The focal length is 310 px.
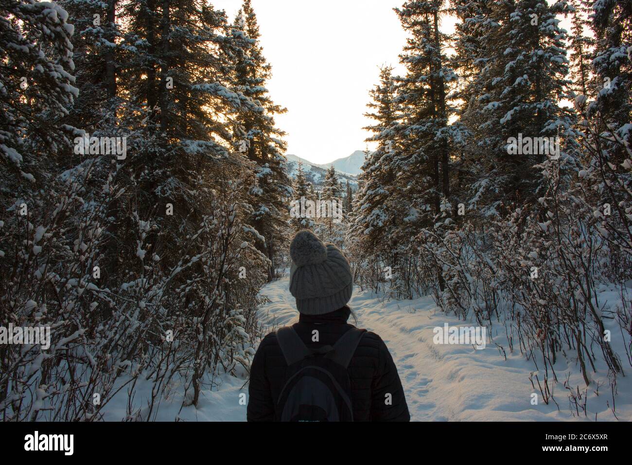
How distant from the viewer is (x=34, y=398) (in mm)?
3500

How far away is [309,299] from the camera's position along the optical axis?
1.84 metres

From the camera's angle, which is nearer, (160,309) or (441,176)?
(160,309)

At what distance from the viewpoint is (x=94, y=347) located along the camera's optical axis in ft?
11.9

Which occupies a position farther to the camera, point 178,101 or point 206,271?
point 178,101

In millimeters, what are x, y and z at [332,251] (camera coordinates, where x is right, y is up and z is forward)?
(107, -123, 2041)

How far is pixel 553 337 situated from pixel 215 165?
25.4 feet

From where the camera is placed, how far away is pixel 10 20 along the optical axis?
15.1 feet

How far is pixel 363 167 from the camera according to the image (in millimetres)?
19172

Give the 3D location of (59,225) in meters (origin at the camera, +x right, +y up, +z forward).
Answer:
(-2.26, 0.06, 2.74)

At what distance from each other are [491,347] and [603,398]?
7.18ft

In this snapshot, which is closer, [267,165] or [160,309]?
[160,309]

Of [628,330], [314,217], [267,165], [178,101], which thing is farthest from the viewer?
[314,217]

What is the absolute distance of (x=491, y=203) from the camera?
40.1 ft

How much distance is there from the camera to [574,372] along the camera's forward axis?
4.38m

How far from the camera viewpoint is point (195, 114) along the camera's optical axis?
8297 millimetres

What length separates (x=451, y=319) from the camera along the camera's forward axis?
800 centimetres

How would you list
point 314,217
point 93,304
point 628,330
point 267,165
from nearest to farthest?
point 93,304, point 628,330, point 267,165, point 314,217

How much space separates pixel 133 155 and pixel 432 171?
35.4 feet

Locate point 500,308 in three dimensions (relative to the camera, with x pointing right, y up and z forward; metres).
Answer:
(4.42, -1.83, 7.48)

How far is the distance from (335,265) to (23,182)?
16.6ft

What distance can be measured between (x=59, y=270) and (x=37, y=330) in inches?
161

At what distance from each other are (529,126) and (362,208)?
295 inches
